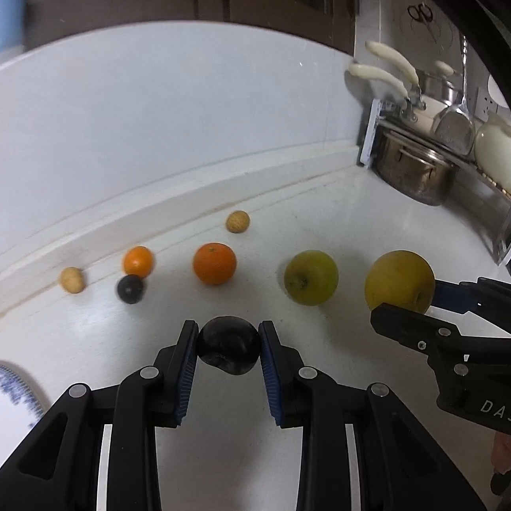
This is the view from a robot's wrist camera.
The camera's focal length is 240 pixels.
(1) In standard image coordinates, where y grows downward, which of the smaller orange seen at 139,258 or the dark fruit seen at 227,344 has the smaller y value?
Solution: the smaller orange
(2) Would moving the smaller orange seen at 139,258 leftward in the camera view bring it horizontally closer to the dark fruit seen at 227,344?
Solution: no
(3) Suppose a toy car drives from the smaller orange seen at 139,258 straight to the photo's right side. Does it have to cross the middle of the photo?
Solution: yes
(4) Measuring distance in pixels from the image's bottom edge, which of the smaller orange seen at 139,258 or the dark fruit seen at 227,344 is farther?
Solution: the smaller orange
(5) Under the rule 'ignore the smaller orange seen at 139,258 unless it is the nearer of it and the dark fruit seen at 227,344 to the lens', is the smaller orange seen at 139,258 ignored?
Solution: yes
